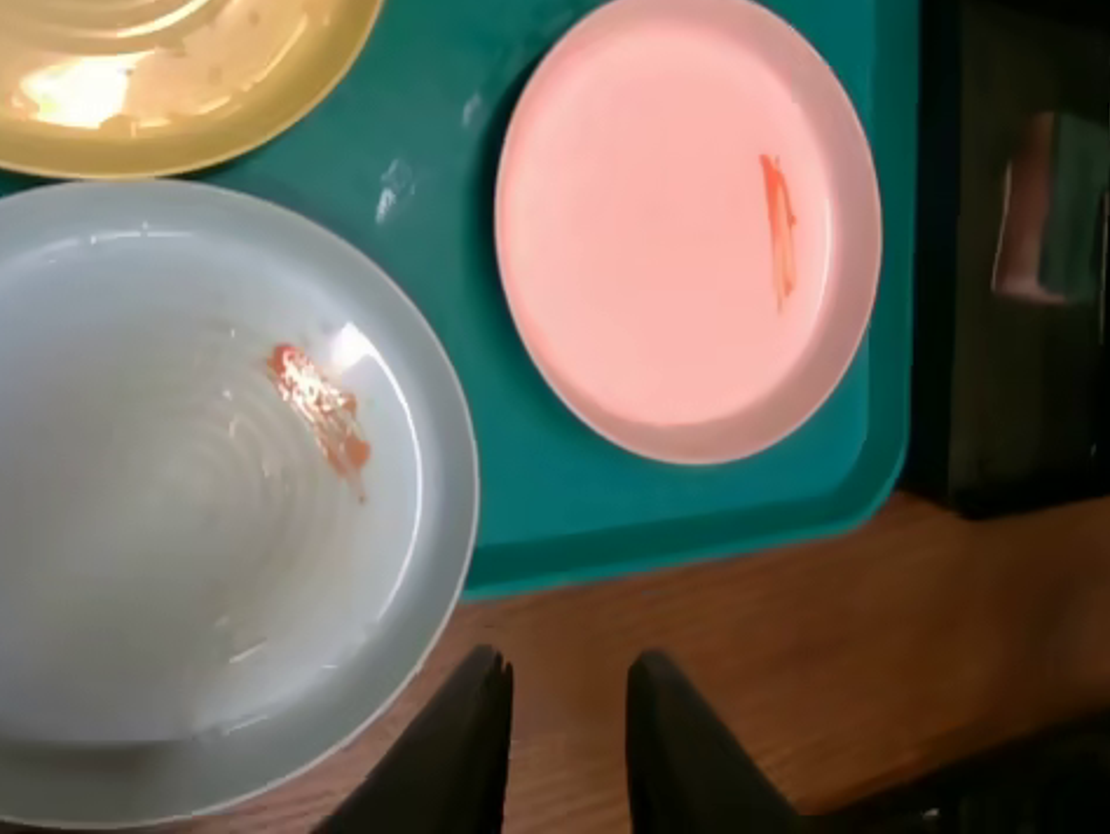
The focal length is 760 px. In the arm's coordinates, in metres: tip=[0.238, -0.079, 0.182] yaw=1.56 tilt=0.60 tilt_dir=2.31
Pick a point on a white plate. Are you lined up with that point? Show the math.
White plate: at (136, 603)
Spot straight below the gripper: (327, 480)
Offset right in the image ≈ -0.058 m
Offset up in the image ≈ -0.035 m
Image right, in the arm's axes = (cos(yaw), sin(yaw)) = (cos(1.56), sin(1.56)) = (0.011, 1.000)
Image up, in the arm's axes = (-sin(yaw), cos(yaw)) = (-1.000, 0.011)
Move = offset right × image right + offset up × image up = -0.058 × (0.011, 1.000) + (-0.035) × (-1.000, 0.011) = (0.034, -0.058) m
Target = tip + move = (0.238, -0.079) + (0.034, -0.058) = (0.272, -0.137) m
Length of the move = √(0.034² + (-0.058)²) = 0.067 m
Lined up (within 0.02 m)? 0.067 ≥ 0.02, so no
